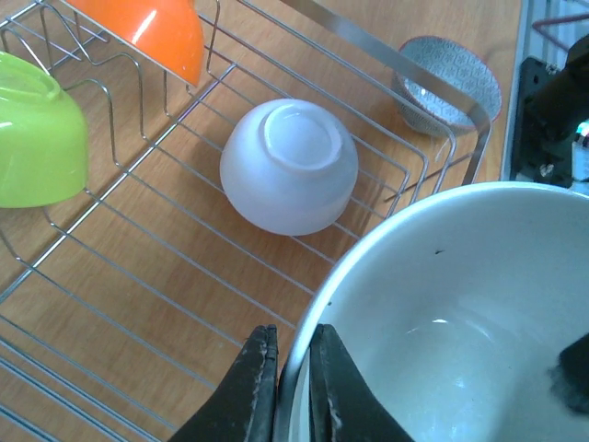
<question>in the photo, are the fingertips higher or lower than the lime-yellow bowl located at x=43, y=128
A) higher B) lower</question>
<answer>B</answer>
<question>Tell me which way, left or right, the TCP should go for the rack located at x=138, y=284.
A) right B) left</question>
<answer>B</answer>
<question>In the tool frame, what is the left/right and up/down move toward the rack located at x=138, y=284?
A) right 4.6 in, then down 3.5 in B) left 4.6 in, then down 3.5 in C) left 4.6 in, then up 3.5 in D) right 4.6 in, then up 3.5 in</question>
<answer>B</answer>
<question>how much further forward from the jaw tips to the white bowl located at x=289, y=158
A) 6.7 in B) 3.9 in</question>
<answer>A</answer>
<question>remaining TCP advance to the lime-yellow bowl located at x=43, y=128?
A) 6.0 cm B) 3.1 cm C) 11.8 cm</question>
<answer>C</answer>
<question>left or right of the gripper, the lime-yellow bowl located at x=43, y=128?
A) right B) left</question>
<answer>B</answer>
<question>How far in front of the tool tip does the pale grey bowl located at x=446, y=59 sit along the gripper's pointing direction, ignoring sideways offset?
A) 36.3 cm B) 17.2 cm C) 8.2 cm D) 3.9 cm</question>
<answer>A</answer>
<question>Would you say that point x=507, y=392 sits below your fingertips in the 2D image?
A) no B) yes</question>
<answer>B</answer>
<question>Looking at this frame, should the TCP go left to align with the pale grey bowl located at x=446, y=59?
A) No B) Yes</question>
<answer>A</answer>
